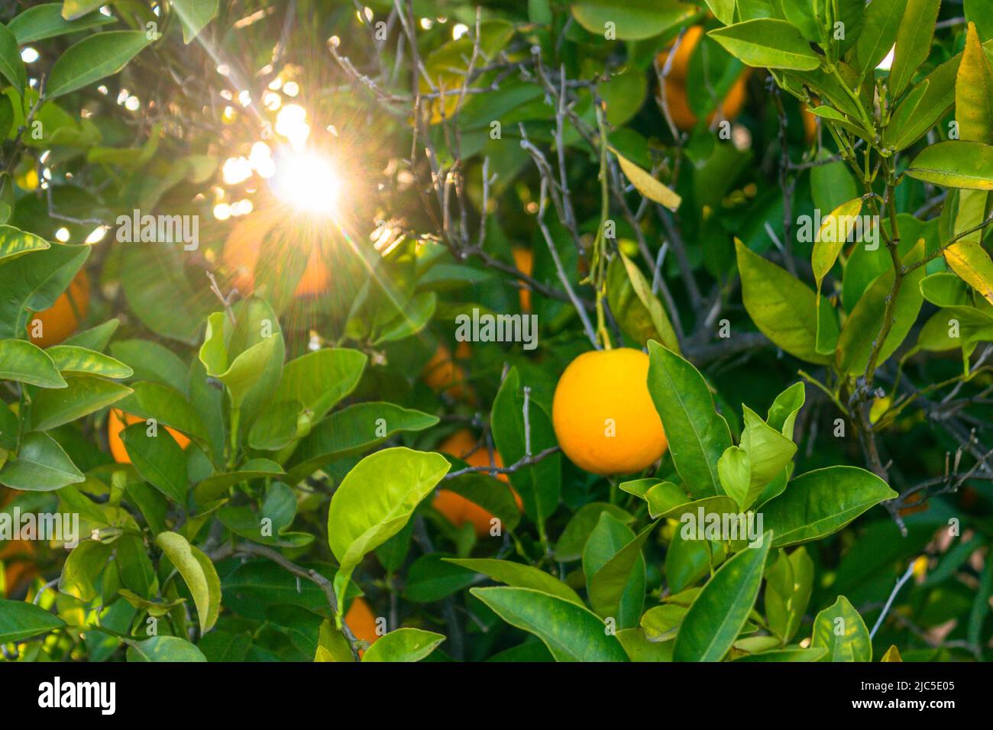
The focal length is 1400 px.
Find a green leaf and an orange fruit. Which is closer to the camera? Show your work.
Green leaf: at (688, 420), depth ≈ 77.3 cm
Orange fruit: at (608, 412), depth ≈ 85.3 cm
Compare the depths: 77.3 < 85.3
Closer: green leaf
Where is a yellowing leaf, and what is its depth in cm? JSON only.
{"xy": [833, 237], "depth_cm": 79.5}
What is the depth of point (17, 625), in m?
0.773
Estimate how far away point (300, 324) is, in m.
0.993
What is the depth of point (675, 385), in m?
0.777
